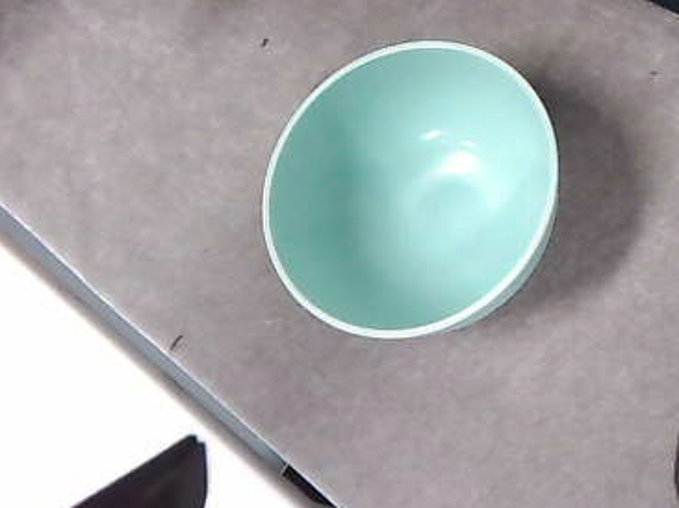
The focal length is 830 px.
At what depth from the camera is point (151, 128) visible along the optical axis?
1.496 ft

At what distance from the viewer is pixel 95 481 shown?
1.339ft

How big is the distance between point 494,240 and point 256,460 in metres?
0.144

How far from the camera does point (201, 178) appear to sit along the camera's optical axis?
43.3 centimetres

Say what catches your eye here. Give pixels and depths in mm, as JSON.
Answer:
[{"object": "bowl", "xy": [414, 190], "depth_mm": 369}]

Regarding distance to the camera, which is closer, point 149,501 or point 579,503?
point 149,501

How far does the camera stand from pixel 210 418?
1.294ft

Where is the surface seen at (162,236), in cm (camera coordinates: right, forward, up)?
(-8.8, 43.3, 0.9)

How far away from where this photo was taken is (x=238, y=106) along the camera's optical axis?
0.435m

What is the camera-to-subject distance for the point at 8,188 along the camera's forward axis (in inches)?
19.23

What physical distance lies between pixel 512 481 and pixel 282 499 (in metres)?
0.102

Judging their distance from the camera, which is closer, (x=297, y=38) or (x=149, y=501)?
(x=149, y=501)

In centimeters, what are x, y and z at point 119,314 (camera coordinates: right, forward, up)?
(-10.8, 43.1, -3.0)

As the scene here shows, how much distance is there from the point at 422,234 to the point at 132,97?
19.5 cm

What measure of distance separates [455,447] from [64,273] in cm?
23.8

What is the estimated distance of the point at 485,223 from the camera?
351 millimetres

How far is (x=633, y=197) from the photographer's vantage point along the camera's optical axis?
0.332m

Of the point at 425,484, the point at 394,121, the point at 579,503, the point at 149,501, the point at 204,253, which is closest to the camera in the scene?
the point at 149,501
